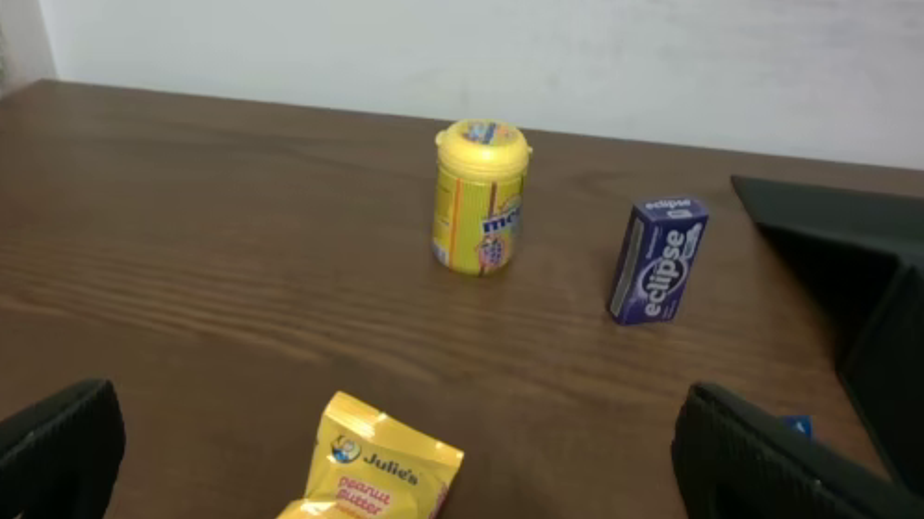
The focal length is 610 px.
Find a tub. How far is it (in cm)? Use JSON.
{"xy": [481, 197], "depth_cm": 36.1}
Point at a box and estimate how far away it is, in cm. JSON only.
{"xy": [659, 260], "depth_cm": 33.5}
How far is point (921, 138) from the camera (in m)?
0.54
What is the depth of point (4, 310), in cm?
35.6
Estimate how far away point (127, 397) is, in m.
0.30
